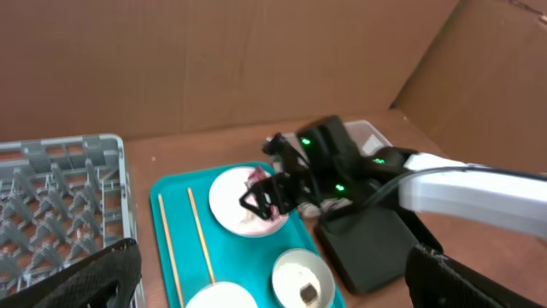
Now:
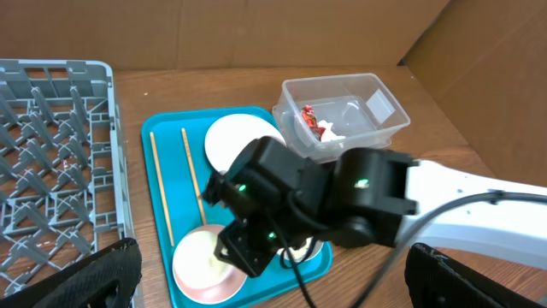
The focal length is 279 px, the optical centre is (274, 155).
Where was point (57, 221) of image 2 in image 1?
hidden
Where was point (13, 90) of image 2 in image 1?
[34, 167]
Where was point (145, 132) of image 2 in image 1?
[154, 195]
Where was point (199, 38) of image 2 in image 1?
[201, 104]
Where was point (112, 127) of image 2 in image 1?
[123, 195]
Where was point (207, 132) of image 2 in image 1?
[210, 187]
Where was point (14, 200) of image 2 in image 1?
[29, 275]
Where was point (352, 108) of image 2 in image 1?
hidden
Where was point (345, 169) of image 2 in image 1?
moved
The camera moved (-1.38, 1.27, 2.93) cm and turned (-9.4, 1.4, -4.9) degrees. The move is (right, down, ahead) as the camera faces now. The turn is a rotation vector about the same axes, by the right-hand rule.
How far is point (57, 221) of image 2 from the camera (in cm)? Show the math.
In image 1: hidden, so can't triangulate
Depth by eye ≈ 42.9 cm
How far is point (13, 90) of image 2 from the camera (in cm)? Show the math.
In image 1: (34, 167)
Lens distortion: small
Without the rotation = (34, 167) rotated by (9.4, -1.4, 4.9) degrees = (21, 99)
Shift in y = 99 − 90 = 9 px, too small to triangulate
Depth by eye ≈ 49.1 cm
